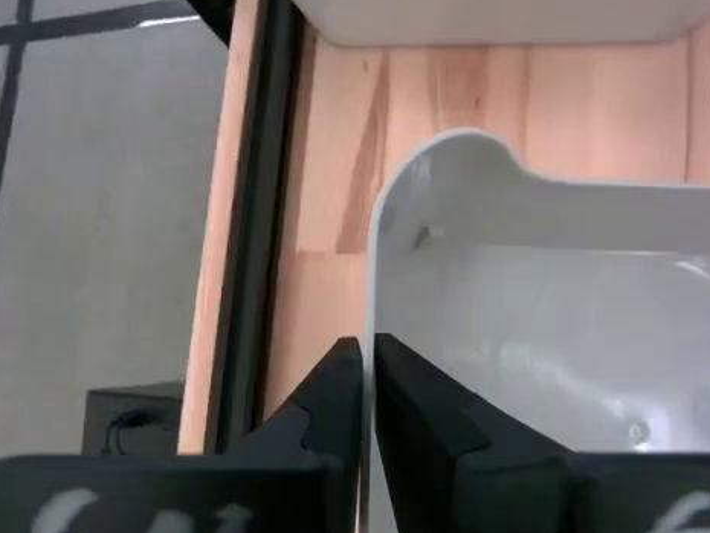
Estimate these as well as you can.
depth at the spot at (545, 216) - 17 cm.
depth at the spot at (590, 118) - 20 cm.
depth at the spot at (590, 109) - 20 cm.
depth at the spot at (574, 388) - 17 cm.
depth at the spot at (60, 167) - 133 cm.
depth at the spot at (60, 202) - 131 cm.
